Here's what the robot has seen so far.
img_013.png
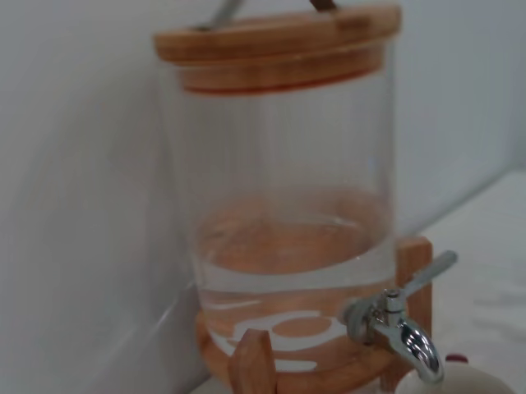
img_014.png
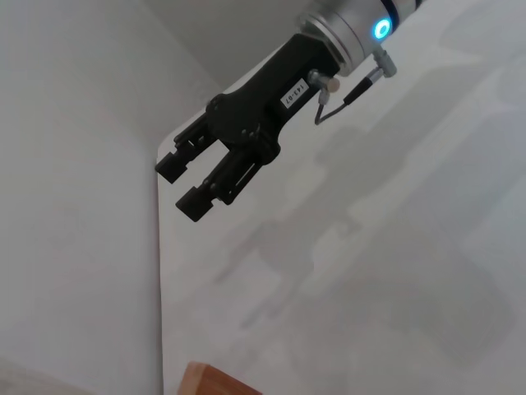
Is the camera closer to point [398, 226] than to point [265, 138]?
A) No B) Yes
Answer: A
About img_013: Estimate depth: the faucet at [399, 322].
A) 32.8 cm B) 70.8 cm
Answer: A
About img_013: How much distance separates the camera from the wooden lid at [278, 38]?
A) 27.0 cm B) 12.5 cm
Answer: A
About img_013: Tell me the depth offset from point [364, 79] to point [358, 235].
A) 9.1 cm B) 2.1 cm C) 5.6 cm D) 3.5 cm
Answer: C
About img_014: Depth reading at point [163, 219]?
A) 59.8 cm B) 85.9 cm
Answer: A
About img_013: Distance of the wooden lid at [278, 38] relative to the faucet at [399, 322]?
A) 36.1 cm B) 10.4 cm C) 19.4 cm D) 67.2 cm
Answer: C
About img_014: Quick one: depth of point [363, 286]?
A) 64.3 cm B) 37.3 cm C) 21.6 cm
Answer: B
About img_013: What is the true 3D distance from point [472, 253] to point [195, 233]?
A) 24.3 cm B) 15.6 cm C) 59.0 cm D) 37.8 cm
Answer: D
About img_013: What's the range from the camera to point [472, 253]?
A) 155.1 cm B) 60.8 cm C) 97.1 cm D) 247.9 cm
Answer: B
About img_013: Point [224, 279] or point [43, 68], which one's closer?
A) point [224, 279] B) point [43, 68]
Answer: B
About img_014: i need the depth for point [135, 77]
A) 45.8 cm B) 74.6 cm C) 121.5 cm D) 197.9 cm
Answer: B
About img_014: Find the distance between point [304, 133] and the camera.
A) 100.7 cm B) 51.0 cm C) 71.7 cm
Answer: B
